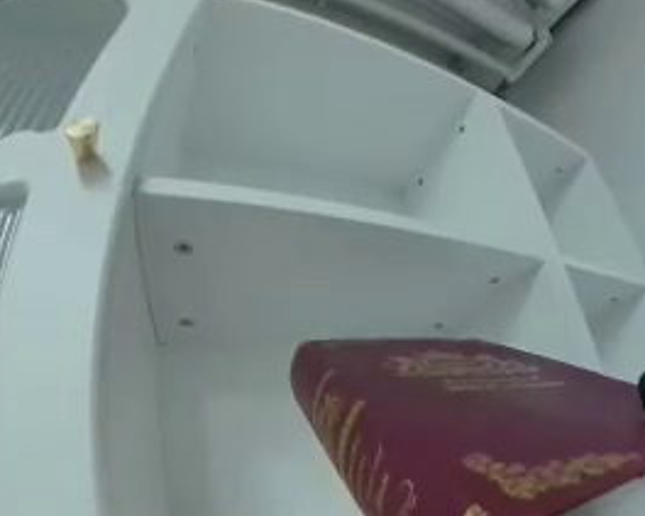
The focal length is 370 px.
- the spot at (x=379, y=228) depth (from camera): 310 millimeters
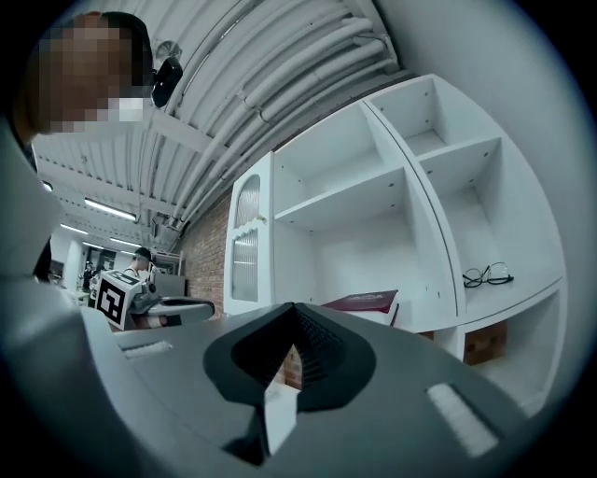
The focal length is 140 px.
- the spot at (x=169, y=238) depth (from camera): 2863 millimeters
